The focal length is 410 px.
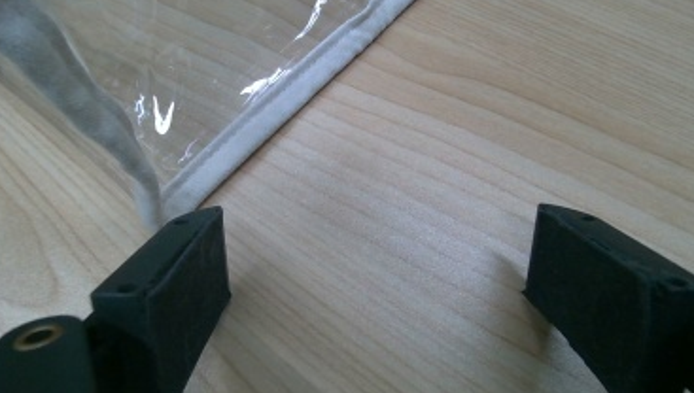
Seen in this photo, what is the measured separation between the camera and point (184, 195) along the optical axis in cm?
11.7

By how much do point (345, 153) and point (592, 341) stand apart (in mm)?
79

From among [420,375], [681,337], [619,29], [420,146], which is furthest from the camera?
[619,29]

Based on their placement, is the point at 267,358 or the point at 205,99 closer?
the point at 267,358

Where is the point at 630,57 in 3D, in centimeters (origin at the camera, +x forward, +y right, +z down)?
(14.8, 10.2, -5.0)

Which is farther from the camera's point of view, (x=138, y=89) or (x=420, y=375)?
(x=138, y=89)

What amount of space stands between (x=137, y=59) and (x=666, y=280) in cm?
15.8

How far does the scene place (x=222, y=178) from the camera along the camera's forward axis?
120mm

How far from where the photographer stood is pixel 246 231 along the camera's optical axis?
112 millimetres

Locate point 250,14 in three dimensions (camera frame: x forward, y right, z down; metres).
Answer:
(0.155, -0.037, -0.069)

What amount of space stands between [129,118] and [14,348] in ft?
0.299

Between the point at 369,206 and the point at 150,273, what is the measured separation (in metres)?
0.065

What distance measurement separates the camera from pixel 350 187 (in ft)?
0.392

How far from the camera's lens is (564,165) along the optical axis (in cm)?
12.5

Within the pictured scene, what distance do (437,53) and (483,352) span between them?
0.101m

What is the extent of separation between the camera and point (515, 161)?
0.125 metres

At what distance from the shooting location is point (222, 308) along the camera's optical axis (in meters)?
0.099

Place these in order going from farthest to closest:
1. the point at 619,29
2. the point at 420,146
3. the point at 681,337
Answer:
the point at 619,29 > the point at 420,146 > the point at 681,337

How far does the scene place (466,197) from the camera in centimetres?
11.9

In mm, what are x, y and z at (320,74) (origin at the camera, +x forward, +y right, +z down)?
(140, -9, -41)

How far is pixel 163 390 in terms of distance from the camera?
0.204 feet

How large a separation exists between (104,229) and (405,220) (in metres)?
0.083

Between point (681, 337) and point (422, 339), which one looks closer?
point (681, 337)
